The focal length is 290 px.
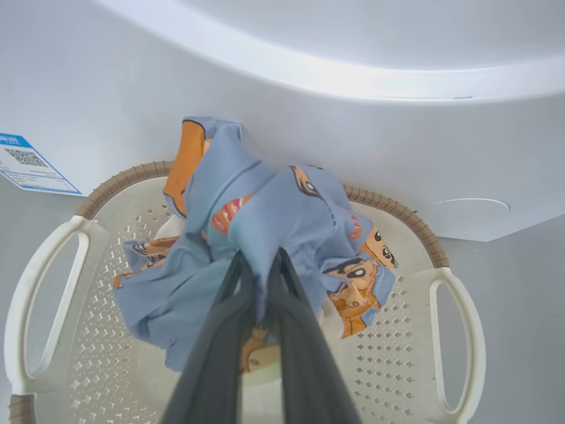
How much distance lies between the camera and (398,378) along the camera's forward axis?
0.804 ft

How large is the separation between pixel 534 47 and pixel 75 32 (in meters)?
0.22

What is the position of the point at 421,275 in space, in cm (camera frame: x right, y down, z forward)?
(11.4, 5.3, 24.0)

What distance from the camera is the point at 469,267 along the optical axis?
1.204 ft

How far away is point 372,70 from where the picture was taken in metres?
0.15

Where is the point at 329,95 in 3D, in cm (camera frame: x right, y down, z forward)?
(2.7, -6.6, 16.0)

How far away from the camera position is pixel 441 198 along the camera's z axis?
290mm

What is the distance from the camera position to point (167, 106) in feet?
0.55

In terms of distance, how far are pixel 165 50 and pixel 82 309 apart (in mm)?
190

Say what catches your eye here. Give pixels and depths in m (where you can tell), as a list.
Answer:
- blue sticker (12, 159)
- cream basket (399, 353): 0.250 m
- clothes (270, 218)

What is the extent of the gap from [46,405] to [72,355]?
3.5 cm

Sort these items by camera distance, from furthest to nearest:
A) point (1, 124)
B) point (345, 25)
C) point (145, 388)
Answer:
point (145, 388) > point (1, 124) > point (345, 25)

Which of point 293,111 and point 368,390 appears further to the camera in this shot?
point 368,390

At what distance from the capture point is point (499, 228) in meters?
0.36

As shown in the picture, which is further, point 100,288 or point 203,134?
point 100,288

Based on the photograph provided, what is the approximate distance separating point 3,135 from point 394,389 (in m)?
0.37

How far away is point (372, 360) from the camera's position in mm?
280

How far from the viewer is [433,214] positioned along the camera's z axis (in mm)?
329
